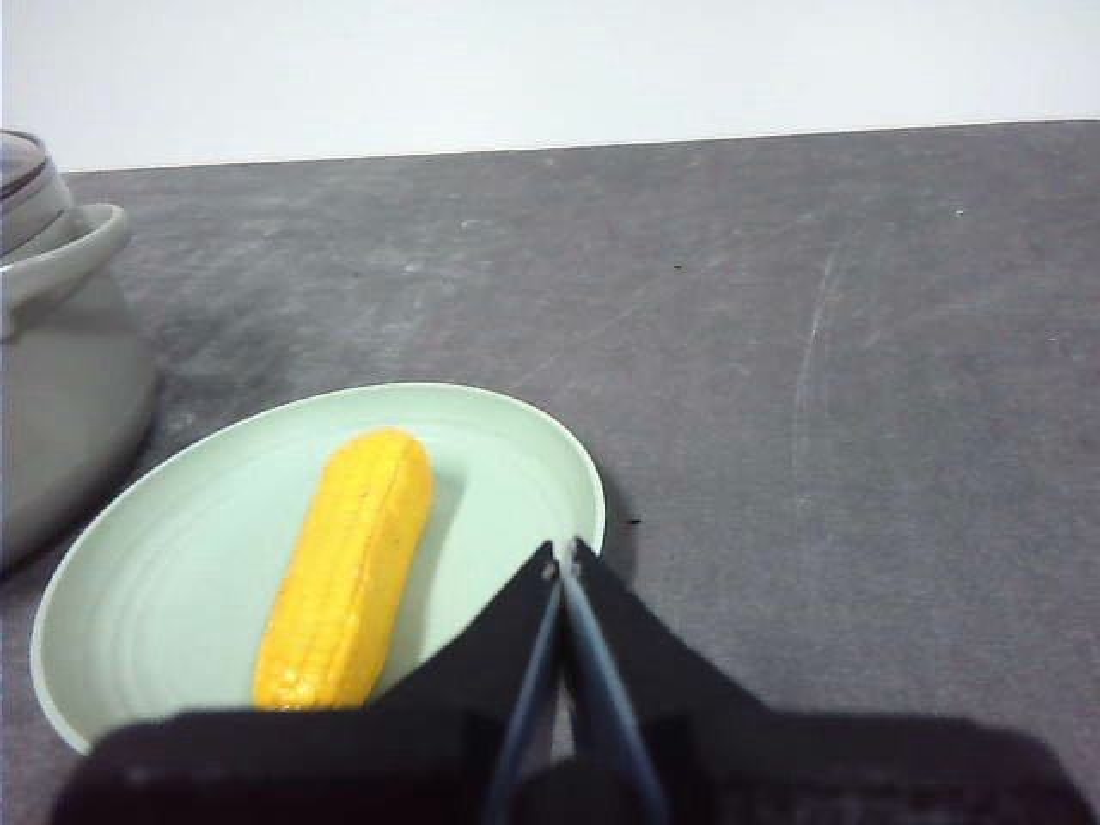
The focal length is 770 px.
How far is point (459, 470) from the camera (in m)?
0.343
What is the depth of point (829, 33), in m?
0.678
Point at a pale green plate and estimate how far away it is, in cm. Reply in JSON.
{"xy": [150, 617], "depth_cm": 28.6}
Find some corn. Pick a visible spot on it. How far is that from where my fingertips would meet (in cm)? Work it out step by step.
Where the fingertips would meet: at (563, 559), depth: about 13.4 cm
Corn: at (330, 623), depth: about 23.6 cm
Forward = object depth - fingertip depth = 23.6 - 13.4 = 10.2 cm
Right of the fingertips: about -7.0 cm
Down from the fingertips: about 3.9 cm
Straight-line distance = sqrt(forward^2 + right^2 + down^2) = sqrt(10.2^2 + (-7.0)^2 + 3.9^2) = 13.0 cm
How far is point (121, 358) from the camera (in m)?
0.344
